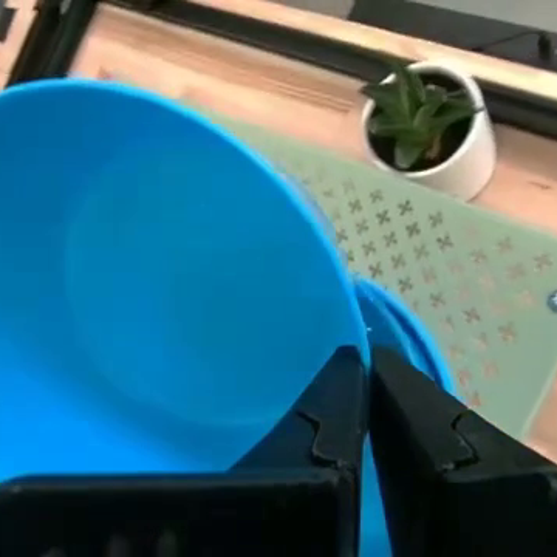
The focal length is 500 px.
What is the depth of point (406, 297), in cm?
22.8
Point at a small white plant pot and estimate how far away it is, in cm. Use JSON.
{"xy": [460, 177], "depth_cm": 31.6}
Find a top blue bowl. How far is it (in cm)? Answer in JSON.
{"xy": [127, 299], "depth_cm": 15.2}
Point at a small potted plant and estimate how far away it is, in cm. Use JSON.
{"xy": [426, 121], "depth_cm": 29.7}
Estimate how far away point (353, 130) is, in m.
0.408
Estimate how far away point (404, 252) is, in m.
0.232
